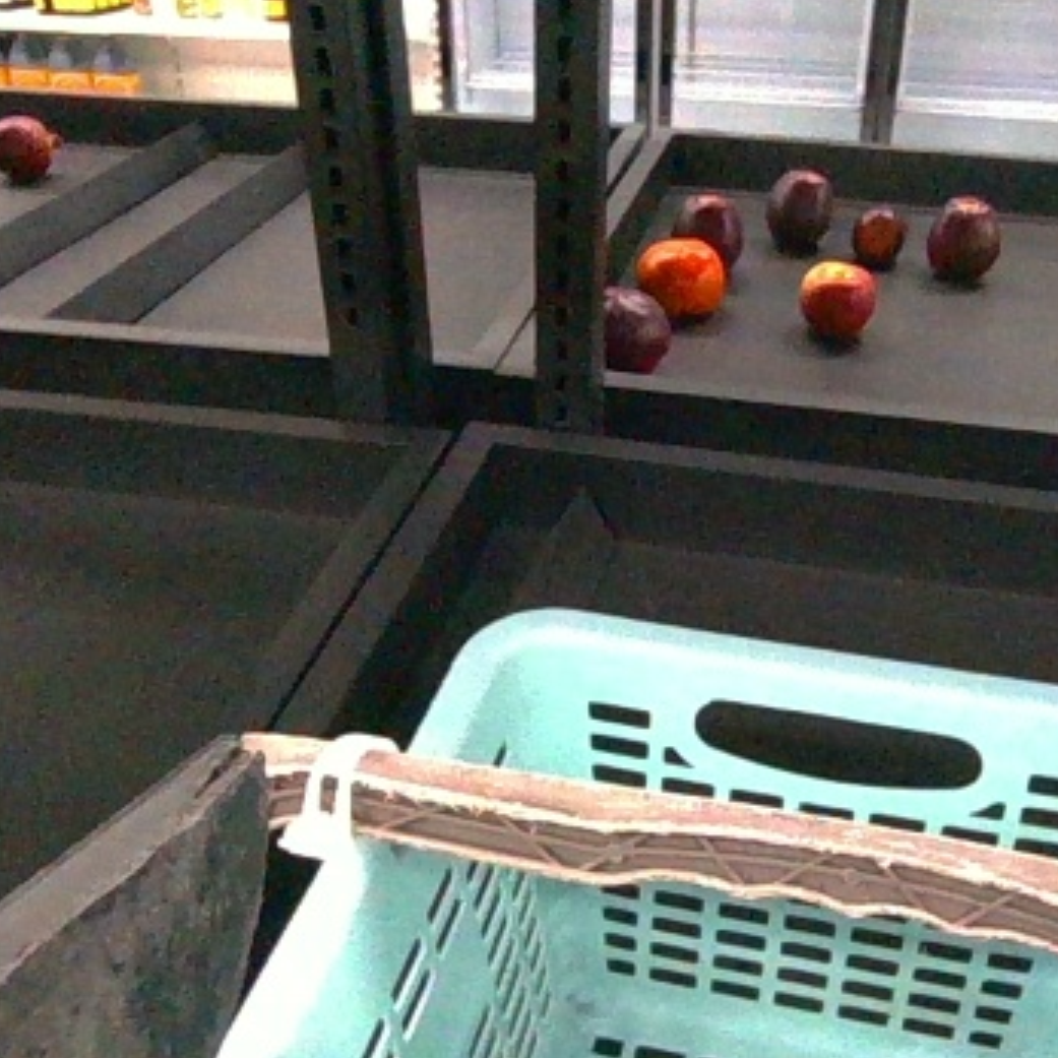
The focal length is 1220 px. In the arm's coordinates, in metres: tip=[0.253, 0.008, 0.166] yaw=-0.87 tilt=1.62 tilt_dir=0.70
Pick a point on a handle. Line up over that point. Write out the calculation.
Handle: at (797, 846)
Going straight down, the gripper lands: below the image
Error right in the image ~ 0.024 m
Error up in the image ~ 0.099 m
Image right, in the arm's axes = (cos(yaw), sin(yaw)) = (cos(-0.87), sin(-0.87)) = (0.645, -0.764)
Image up, in the arm's axes = (-sin(yaw), cos(yaw)) = (0.764, 0.645)
Move = error right * image right + error up * image up = 0.024 * (0.645, -0.764) + 0.099 * (0.764, 0.645) = (0.091, 0.046) m
Goal = tip + move = (0.253, 0.008) + (0.091, 0.046) = (0.344, 0.054) m
Distance to move = sqrt(0.091**2 + 0.046**2) = 0.102 m
Lined up before the move (within 0.02 m)? 0.102 >= 0.02, so no
